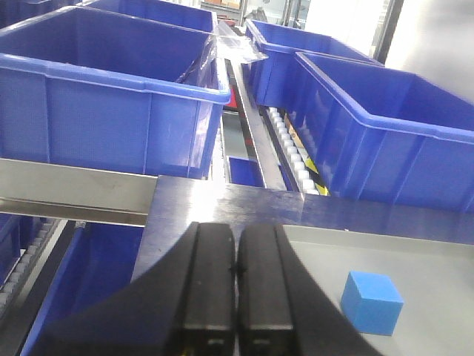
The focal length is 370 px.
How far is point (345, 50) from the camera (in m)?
1.152
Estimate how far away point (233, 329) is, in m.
0.074
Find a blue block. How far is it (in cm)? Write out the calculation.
Pixel: (372, 302)
Edges: (341, 298), (401, 308)
Size in the image = √((401 − 341)² + (308 − 298)²) = 61 px
Actual size ≈ 4.8 cm
Distance from the camera = focal length × actual size ÷ size in the image = 370 × 4.8 ÷ 61 = 29.1 cm
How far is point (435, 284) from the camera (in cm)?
39.1
